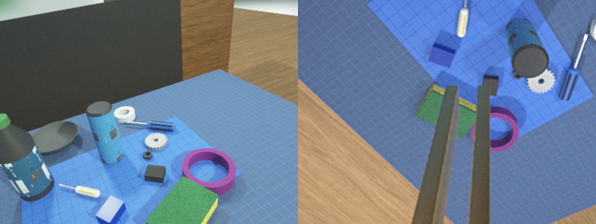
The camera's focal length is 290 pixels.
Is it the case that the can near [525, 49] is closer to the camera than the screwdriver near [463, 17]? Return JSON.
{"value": true}
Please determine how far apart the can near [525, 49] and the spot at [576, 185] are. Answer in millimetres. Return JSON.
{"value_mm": 461}
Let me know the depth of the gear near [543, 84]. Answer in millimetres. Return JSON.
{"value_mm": 540}
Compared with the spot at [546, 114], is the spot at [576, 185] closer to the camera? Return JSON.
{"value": false}
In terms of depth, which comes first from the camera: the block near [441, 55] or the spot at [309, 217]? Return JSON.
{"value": "block near [441, 55]"}
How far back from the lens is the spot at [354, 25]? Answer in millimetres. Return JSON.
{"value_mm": 529}
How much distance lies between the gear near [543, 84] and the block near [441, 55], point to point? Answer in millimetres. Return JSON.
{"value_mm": 201}
